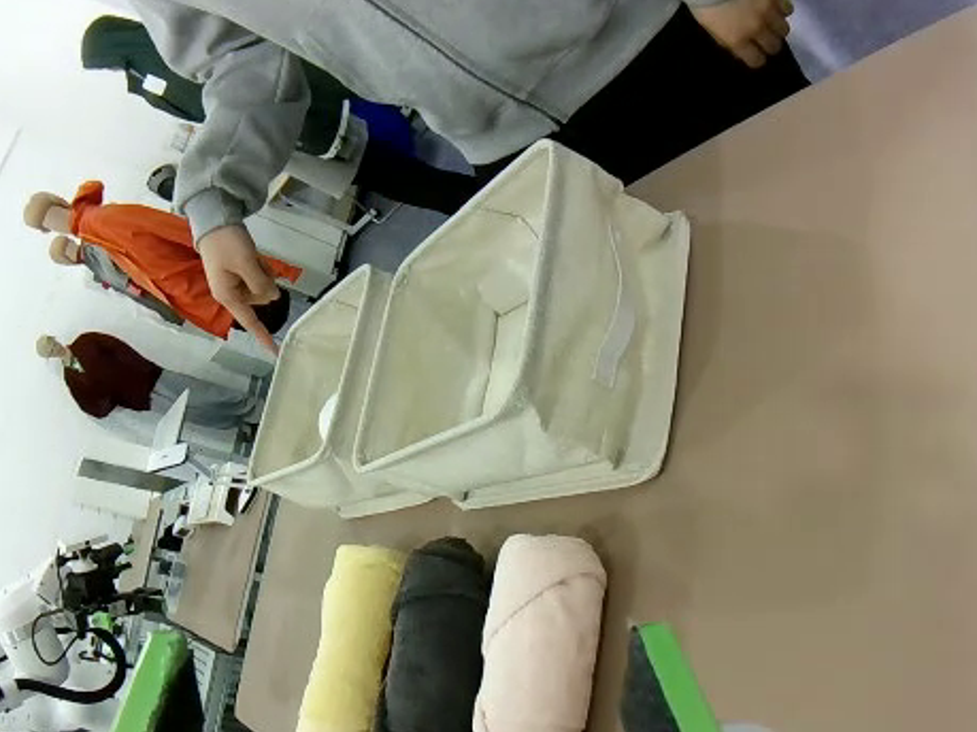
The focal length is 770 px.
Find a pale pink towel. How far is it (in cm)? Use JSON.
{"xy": [541, 633], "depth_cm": 48.1}
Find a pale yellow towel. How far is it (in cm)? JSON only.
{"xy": [337, 696], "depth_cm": 72.7}
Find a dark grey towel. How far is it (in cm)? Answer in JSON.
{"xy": [422, 722], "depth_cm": 57.7}
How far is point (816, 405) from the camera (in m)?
0.410
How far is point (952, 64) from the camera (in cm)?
35.8
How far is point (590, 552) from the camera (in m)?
0.514
